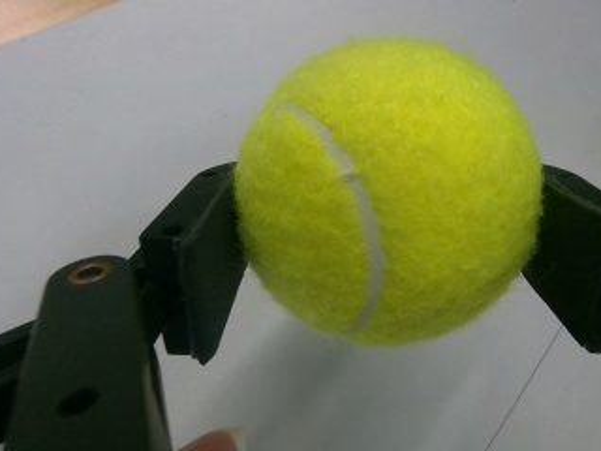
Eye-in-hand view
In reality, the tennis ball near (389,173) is 68 millimetres wide.
